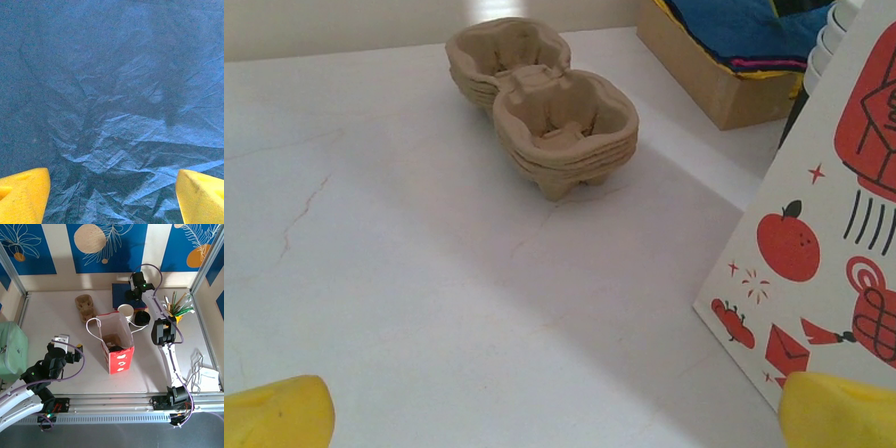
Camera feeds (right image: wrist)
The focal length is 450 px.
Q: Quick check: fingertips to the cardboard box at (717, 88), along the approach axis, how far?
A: 14.9 inches
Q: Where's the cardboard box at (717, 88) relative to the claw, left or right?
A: right
